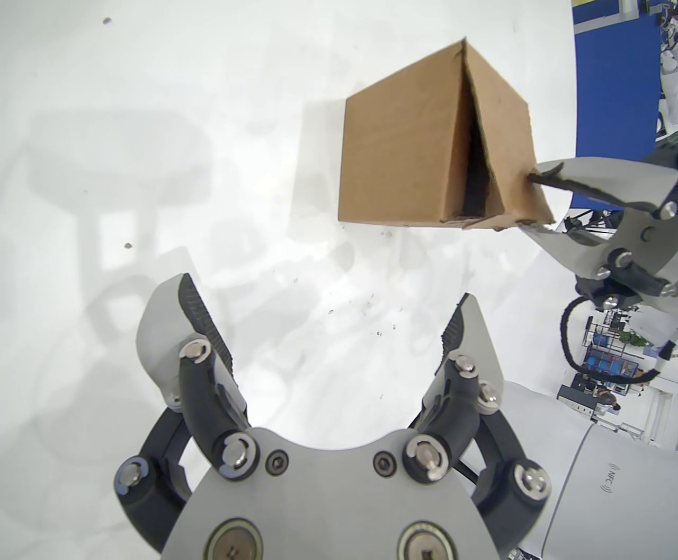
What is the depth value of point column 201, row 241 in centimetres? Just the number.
13.2

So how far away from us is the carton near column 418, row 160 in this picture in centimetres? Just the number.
12.2

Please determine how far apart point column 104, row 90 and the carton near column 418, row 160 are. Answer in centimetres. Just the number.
14.1

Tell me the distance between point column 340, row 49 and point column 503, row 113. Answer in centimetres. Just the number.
10.8

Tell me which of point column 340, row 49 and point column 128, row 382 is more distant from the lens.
point column 340, row 49

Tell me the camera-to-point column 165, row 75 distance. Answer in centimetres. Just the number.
10.7

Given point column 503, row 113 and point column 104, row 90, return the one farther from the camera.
point column 503, row 113

